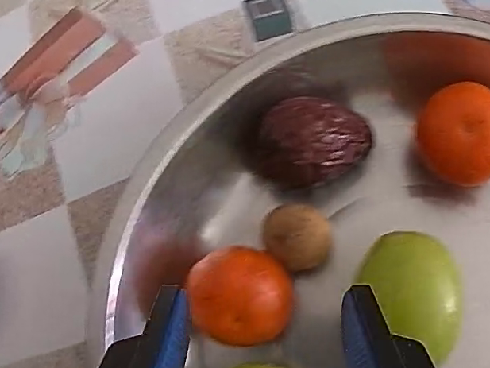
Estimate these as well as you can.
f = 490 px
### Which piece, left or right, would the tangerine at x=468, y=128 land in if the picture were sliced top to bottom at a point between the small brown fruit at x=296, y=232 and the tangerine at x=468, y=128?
right

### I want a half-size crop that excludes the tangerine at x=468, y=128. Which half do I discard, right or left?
right

